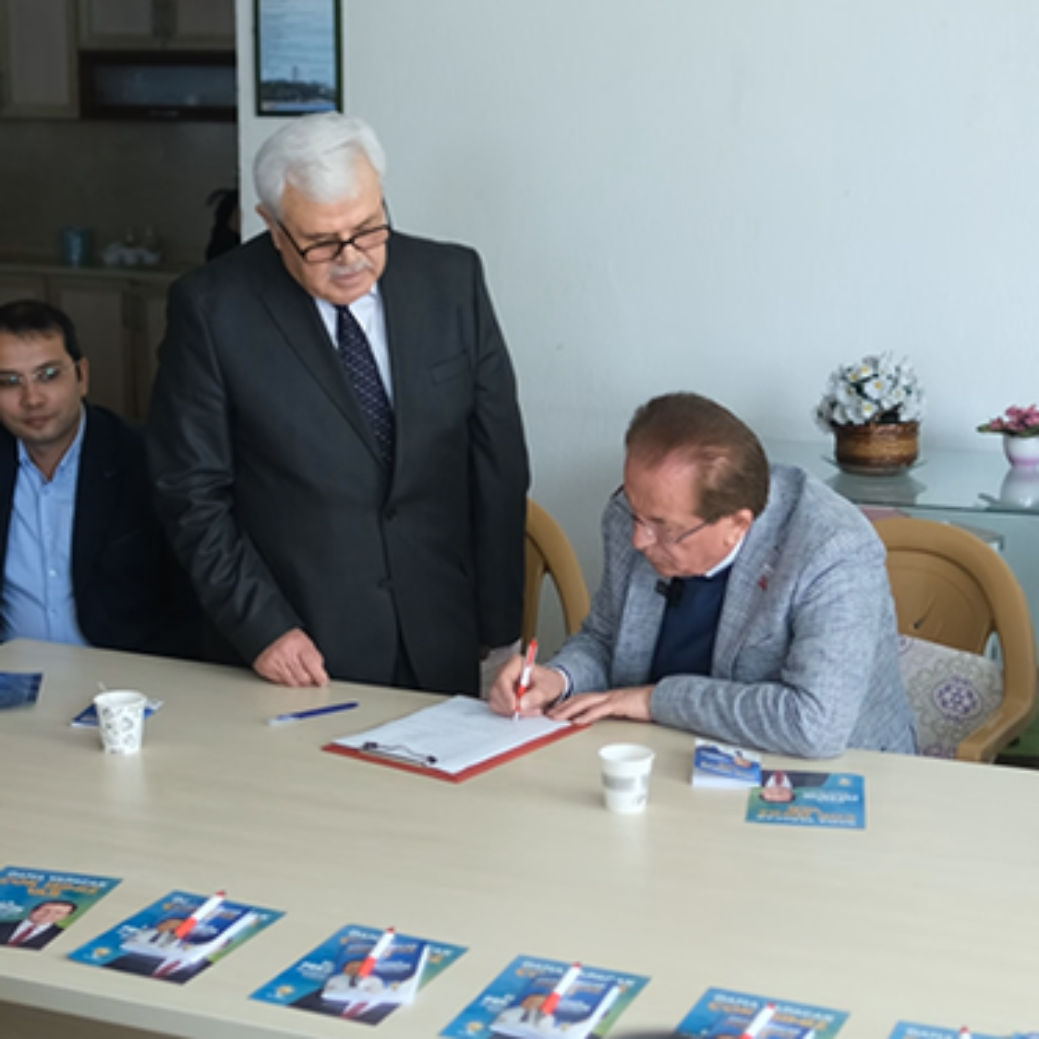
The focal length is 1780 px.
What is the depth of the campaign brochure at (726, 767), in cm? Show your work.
Opposite edges: (692, 765), (761, 765)
Real span ≈ 9.1 cm
Span in the image = 761 − 692 = 69 px
Depth = focal length × real span ÷ span in the image = 1780 × 9.1 ÷ 69 = 234.8 cm
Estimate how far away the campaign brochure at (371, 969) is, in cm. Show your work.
Opposite edges: (251, 996), (465, 951)
Real span ≈ 22.4 cm
Span in the image = √((465 − 251)² + (996 − 951)²) = 219 px
Depth = focal length × real span ÷ span in the image = 1780 × 22.4 ÷ 219 = 182.1 cm
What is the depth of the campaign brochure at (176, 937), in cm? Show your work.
Opposite edges: (69, 956), (281, 913)
Real span ≈ 23.3 cm
Span in the image = √((281 − 69)² + (956 − 913)²) = 216 px
Depth = focal length × real span ÷ span in the image = 1780 × 23.3 ÷ 216 = 192.0 cm
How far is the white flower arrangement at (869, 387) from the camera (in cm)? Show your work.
Opposite edges: (815, 408), (924, 395)
Real span ≈ 22.1 cm
Span in the image = √((924 − 815)² + (408 − 395)²) = 110 px
Depth = focal length × real span ÷ span in the image = 1780 × 22.1 ÷ 110 = 357.6 cm
